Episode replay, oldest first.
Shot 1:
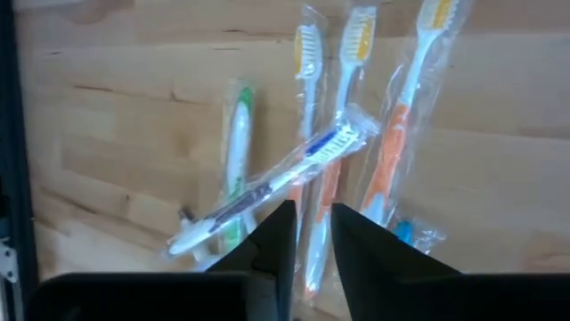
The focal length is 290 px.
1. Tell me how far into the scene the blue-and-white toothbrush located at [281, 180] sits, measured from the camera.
around 20.9 centimetres
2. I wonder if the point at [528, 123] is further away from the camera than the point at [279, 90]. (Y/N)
N
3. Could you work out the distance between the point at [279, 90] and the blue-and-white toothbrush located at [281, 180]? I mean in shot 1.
around 6.6 centimetres
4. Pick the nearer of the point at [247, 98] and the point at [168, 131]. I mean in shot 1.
the point at [247, 98]
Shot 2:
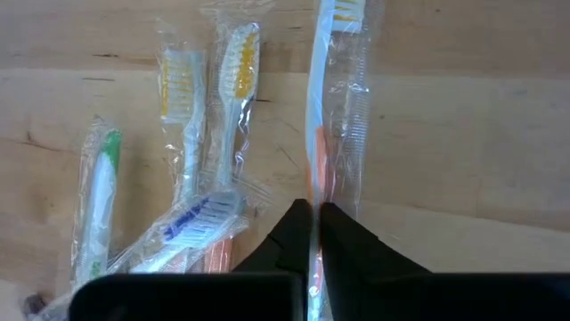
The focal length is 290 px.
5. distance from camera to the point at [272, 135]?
around 9.2 centimetres
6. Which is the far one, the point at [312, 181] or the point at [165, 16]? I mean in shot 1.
the point at [165, 16]
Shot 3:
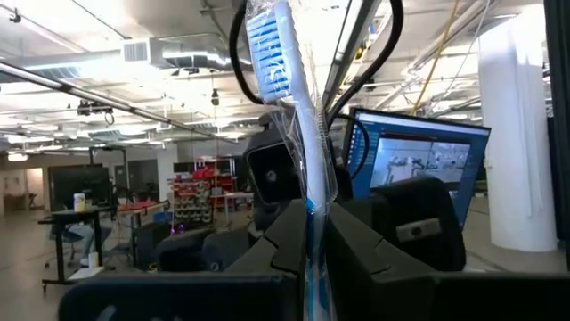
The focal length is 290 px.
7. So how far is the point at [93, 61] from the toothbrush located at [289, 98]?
around 459.4 centimetres
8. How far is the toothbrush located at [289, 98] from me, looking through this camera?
around 10.1 centimetres
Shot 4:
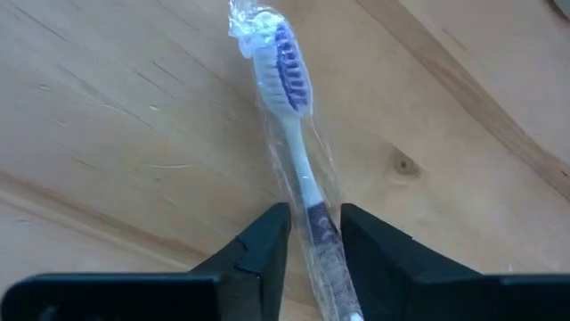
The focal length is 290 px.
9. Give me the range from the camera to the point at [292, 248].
around 9.2 centimetres
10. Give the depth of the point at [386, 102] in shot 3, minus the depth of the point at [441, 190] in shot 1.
484.4 centimetres
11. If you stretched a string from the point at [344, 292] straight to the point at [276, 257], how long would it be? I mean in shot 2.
around 2.2 centimetres
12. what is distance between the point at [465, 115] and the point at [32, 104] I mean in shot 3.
around 735.4 centimetres
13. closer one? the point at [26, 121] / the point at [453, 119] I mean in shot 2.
the point at [453, 119]
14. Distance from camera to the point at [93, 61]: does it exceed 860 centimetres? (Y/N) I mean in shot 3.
N
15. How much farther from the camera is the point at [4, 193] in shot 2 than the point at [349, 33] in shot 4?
4.2 centimetres
